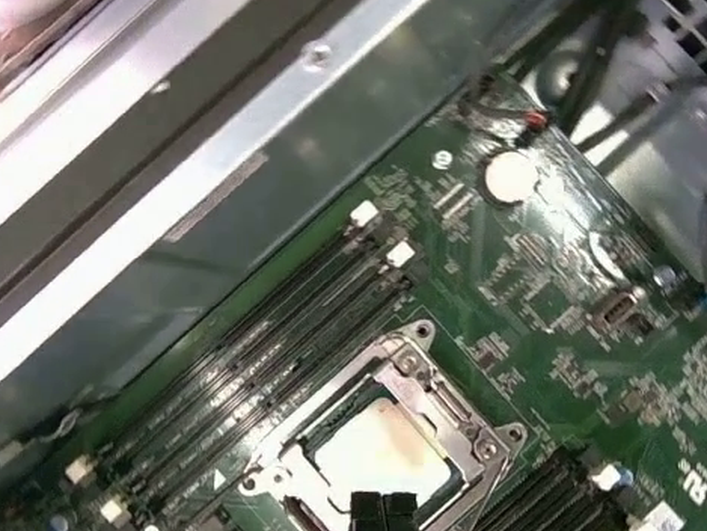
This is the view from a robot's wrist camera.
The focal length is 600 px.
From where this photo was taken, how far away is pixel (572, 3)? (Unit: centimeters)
26.1 cm
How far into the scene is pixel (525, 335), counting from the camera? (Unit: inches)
9.5 in
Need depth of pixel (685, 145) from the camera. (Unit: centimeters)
25.7 cm
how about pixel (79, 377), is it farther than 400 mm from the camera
no
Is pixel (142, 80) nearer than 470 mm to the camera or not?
yes
